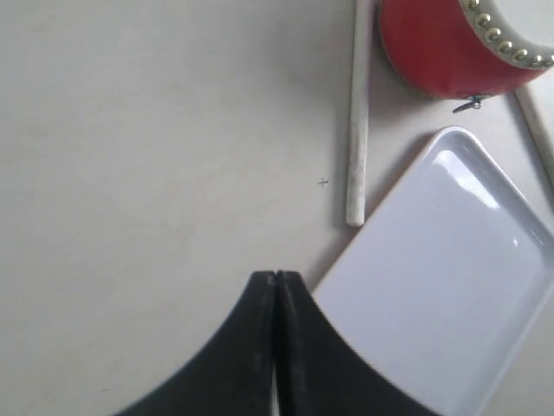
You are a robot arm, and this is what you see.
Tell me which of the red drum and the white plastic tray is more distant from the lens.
the white plastic tray
